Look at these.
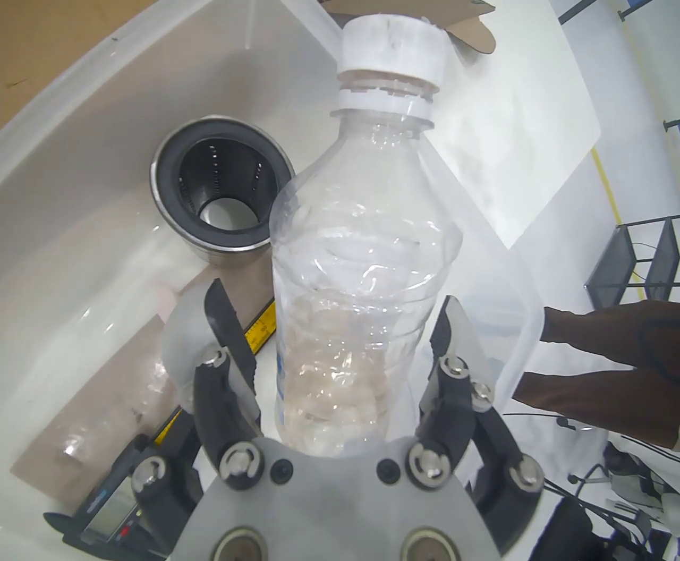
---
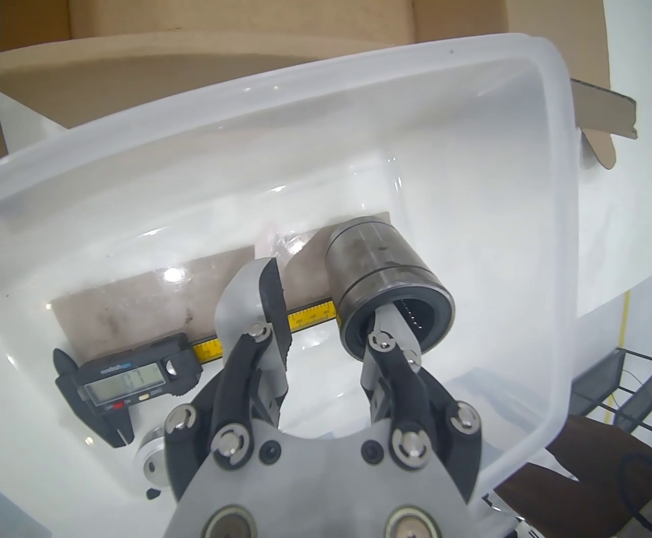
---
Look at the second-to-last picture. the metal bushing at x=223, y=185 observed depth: 14 cm
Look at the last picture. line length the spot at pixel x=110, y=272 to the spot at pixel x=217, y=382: 11 cm
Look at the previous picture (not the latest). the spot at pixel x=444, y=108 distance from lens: 23 cm
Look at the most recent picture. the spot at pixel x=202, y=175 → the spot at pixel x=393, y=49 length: 11 cm
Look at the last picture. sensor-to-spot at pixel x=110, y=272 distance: 13 cm
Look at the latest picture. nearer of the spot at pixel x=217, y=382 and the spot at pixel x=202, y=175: The spot at pixel x=217, y=382
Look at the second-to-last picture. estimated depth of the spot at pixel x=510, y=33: 26 cm
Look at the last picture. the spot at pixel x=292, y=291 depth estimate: 17 cm
